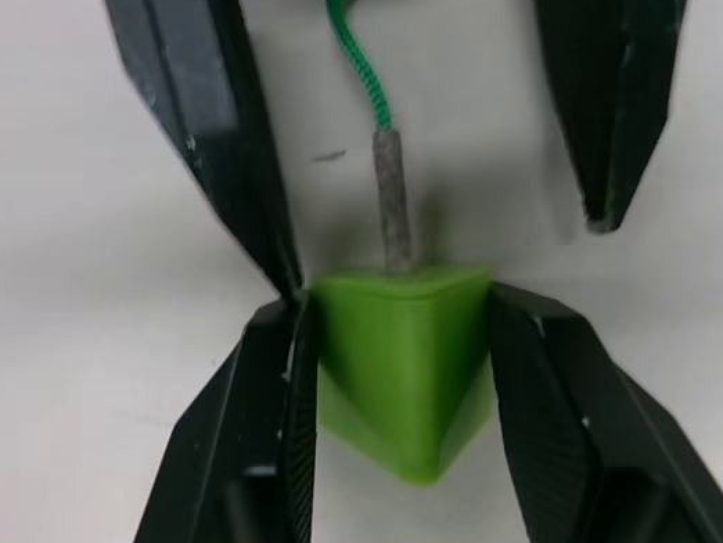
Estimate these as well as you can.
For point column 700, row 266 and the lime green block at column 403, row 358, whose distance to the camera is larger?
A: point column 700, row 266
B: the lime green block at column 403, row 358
A
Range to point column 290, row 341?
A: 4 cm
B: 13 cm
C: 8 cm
C
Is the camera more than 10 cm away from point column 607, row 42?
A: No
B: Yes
A
